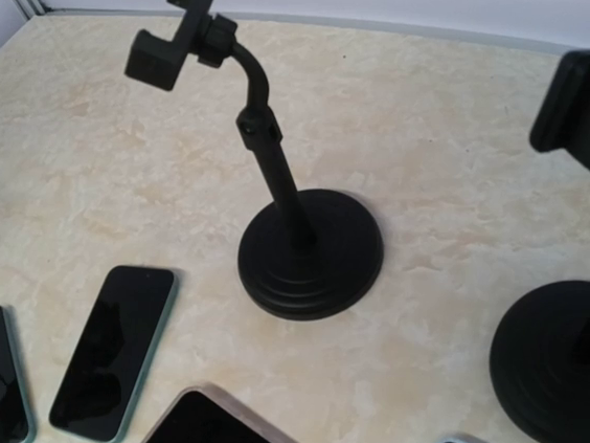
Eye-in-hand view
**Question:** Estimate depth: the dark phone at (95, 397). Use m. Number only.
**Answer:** 0.387

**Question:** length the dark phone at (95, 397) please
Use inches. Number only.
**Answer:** 5.7

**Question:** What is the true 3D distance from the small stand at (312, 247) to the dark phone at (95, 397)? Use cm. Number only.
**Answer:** 19.9

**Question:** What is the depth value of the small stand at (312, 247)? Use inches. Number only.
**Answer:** 15.5

